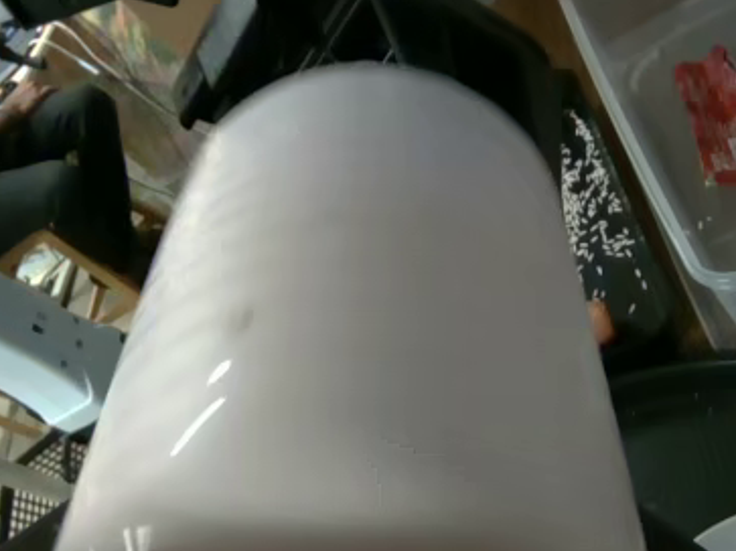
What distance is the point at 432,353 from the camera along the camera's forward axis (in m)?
0.072

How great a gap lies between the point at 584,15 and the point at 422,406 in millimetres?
554

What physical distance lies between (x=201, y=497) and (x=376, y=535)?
0.017 meters

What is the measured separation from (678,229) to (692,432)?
0.402 ft

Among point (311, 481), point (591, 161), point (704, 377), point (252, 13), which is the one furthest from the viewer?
point (591, 161)

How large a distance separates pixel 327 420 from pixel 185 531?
17 millimetres

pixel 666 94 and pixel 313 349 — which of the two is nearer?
pixel 313 349

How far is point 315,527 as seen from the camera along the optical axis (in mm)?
62

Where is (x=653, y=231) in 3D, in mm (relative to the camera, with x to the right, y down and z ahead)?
(199, -30, 465)

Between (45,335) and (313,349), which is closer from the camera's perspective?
(313,349)

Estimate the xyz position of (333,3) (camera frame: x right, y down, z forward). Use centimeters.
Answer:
(-0.8, -6.6, 15.7)

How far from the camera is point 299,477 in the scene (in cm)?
6.4

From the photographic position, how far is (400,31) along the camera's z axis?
0.484ft

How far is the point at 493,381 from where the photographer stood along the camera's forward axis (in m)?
0.072

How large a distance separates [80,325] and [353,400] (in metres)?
0.407

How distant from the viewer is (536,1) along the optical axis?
0.651m

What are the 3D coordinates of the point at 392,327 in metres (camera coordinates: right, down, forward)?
(0.003, 0.006, 0.073)

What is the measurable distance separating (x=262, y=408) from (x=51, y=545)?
0.028m

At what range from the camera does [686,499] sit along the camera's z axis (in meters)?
0.362

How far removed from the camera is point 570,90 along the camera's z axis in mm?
555

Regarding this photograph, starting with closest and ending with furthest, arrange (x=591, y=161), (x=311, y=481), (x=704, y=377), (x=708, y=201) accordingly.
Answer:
(x=311, y=481)
(x=704, y=377)
(x=708, y=201)
(x=591, y=161)

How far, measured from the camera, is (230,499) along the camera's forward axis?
0.064m

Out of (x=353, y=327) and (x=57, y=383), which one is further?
(x=57, y=383)
